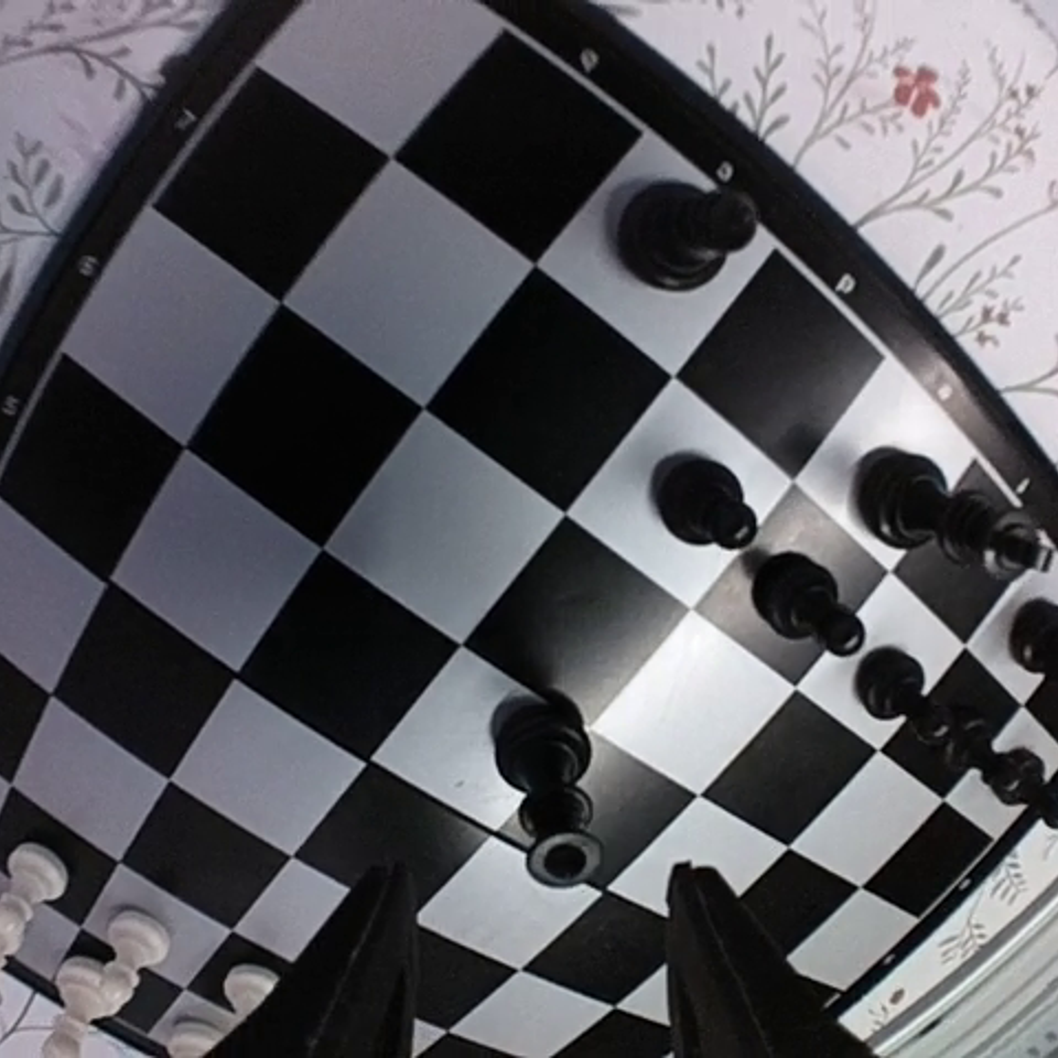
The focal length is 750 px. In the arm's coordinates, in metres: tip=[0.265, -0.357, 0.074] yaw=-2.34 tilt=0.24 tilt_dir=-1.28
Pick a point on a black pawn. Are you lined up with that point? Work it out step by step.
Black pawn: at (794, 589)
Where the gripper would land: (513, 730)
Gap right in the picture ~ 0.053 m
Gap up in the picture ~ 0.027 m
Picture right, in the arm's axes = (cos(yaw), sin(yaw)) = (cos(-2.34), sin(-2.34)) = (-0.696, -0.718)
Picture up, in the arm's axes = (-sin(yaw), cos(yaw)) = (0.718, -0.696)
Move = gap right * picture right + gap up * picture up = 0.053 * (-0.696, -0.718) + 0.027 * (0.718, -0.696) = (-0.018, -0.057) m
Target = tip + move = (0.265, -0.357) + (-0.018, -0.057) = (0.247, -0.414) m
Length of the move = sqrt((-0.018)**2 + (-0.057)**2) = 0.060 m
Lined up (within 0.02 m)? 0.060 >= 0.02, so no
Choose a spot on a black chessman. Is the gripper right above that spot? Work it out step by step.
Black chessman: at (675, 236)
Where the gripper would land: (513, 730)
Gap right in the picture ~ 0.029 m
Gap up in the picture ~ 0.091 m
Picture right, in the arm's axes = (cos(yaw), sin(yaw)) = (cos(-2.34), sin(-2.34)) = (-0.696, -0.718)
Picture up, in the arm's axes = (-sin(yaw), cos(yaw)) = (0.718, -0.696)
Move = gap right * picture right + gap up * picture up = 0.029 * (-0.696, -0.718) + 0.091 * (0.718, -0.696) = (0.045, -0.084) m
Target = tip + move = (0.265, -0.357) + (0.045, -0.084) = (0.310, -0.441) m
Length of the move = sqrt(0.045**2 + (-0.084)**2) = 0.095 m
Lined up (within 0.02 m)? 0.095 >= 0.02, so no
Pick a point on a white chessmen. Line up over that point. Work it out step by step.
White chessmen: at (40, 880)
Where the gripper would land: (513, 730)
Gap right in the picture ~ -0.117 m
Gap up in the picture ~ -0.045 m
Picture right, in the arm's axes = (cos(yaw), sin(yaw)) = (cos(-2.34), sin(-2.34)) = (-0.696, -0.718)
Picture up, in the arm's axes = (-sin(yaw), cos(yaw)) = (0.718, -0.696)
Move = gap right * picture right + gap up * picture up = -0.117 * (-0.696, -0.718) + (-0.045) * (0.718, -0.696) = (0.049, 0.115) m
Target = tip + move = (0.265, -0.357) + (0.049, 0.115) = (0.314, -0.242) m
Length of the move = sqrt(0.049**2 + 0.115**2) = 0.125 m
Lined up already (within 0.02 m)? 0.125 >= 0.02, so no
